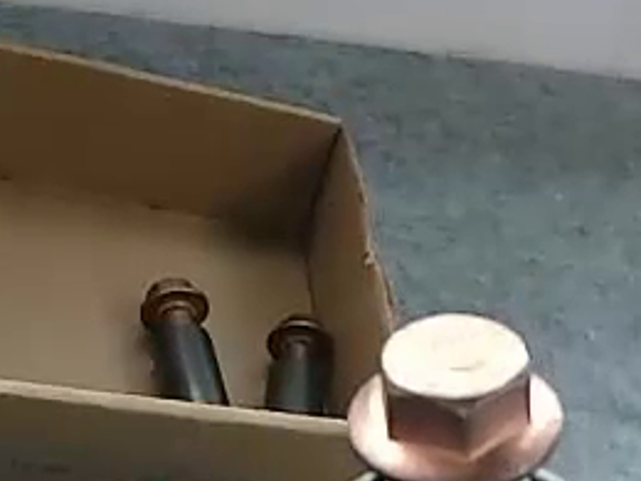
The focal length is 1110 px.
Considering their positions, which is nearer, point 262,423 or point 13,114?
point 262,423

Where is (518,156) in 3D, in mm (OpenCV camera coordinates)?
(94, -40, 527)

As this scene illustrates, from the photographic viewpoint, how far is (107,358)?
351 mm

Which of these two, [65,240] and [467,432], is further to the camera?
[65,240]

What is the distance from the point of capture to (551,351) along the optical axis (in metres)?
0.418

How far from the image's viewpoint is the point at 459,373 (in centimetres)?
10.4

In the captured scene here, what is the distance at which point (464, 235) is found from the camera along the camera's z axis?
0.463m

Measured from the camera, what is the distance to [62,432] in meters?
0.269

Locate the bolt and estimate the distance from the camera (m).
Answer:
(452, 408), 0.101 m

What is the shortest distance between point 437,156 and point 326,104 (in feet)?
0.180

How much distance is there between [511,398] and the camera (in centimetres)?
10.4

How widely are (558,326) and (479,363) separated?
0.337 m

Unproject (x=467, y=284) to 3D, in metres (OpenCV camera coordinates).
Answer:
(0.057, 0.017, 0.437)

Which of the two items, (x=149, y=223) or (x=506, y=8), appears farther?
(x=506, y=8)

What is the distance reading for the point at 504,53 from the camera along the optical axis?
1.947ft

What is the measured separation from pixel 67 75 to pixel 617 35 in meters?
0.340

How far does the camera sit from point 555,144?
54.9 centimetres

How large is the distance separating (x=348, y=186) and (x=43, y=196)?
0.106 meters
